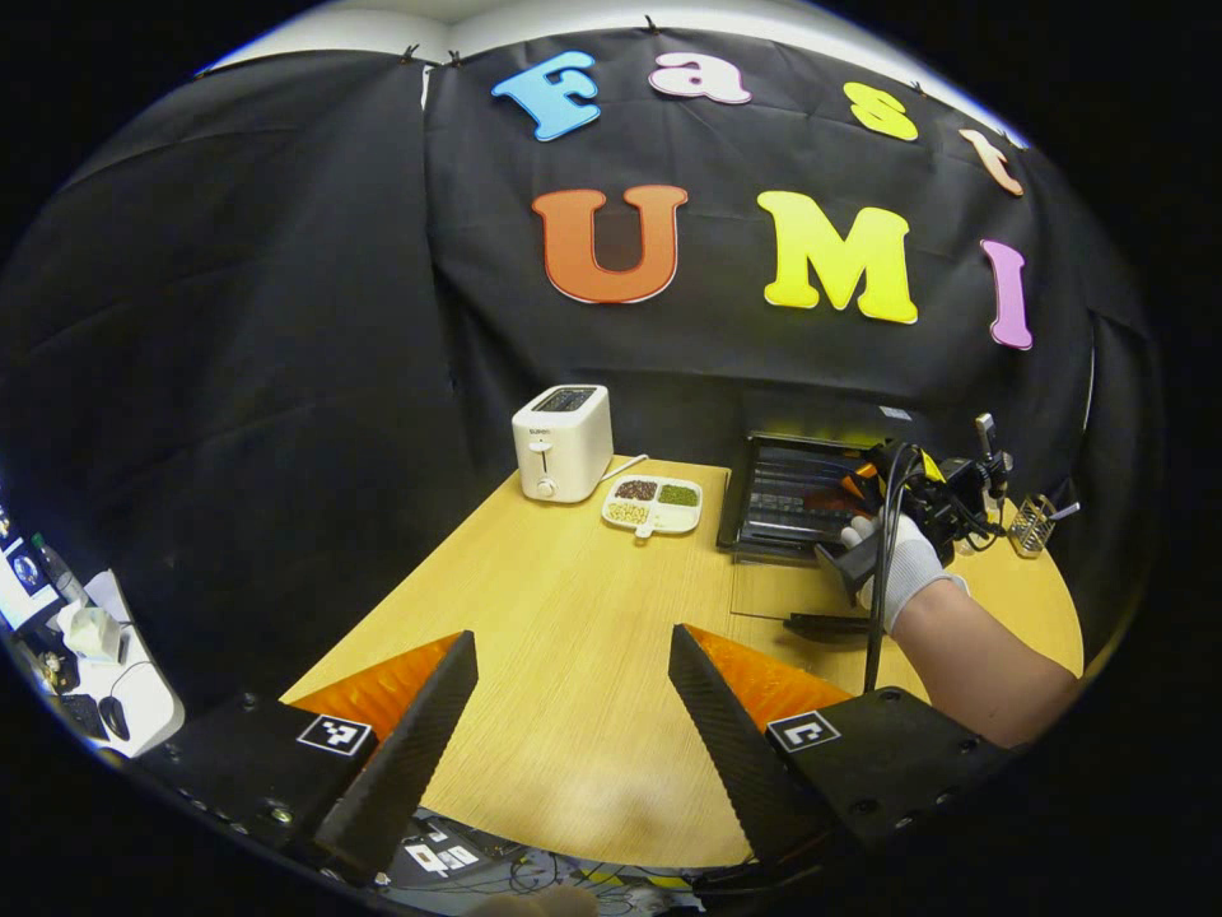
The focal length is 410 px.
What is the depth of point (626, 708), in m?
0.31
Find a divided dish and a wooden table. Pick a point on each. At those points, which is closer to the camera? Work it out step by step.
Divided dish: at (654, 503), depth ≈ 60.5 cm
Wooden table: at (556, 599), depth ≈ 45.5 cm
Comparison: 45.5 < 60.5
Closer: wooden table
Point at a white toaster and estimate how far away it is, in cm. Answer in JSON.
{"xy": [564, 442], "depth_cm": 58.6}
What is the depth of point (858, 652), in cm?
32.5
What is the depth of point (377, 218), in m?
0.57
